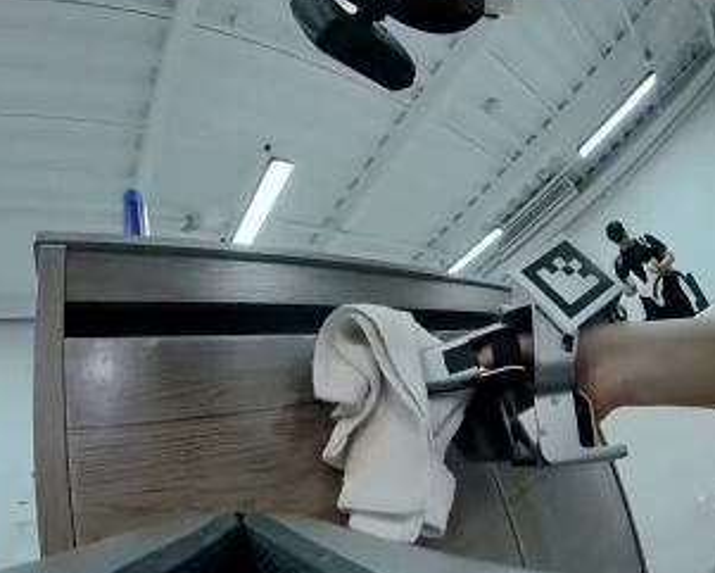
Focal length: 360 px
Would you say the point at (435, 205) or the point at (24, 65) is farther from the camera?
point at (435, 205)
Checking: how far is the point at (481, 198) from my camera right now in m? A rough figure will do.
4.5
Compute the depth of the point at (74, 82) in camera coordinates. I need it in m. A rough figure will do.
1.6
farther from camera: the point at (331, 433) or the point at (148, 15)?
point at (148, 15)
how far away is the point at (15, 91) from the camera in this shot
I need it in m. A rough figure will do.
1.4
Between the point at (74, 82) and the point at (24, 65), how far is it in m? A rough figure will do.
0.3
